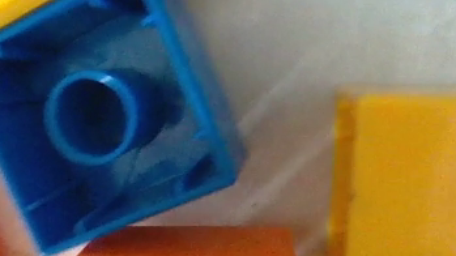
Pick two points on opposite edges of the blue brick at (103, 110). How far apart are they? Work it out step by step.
True span ≈ 3.0 cm
Edge pixels: (52, 2), (152, 213)
Span in the image = √((152 - 52)² + (213 - 2)²) = 233 px
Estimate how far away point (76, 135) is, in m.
0.077
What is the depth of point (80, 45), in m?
0.088
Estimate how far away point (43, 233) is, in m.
0.075
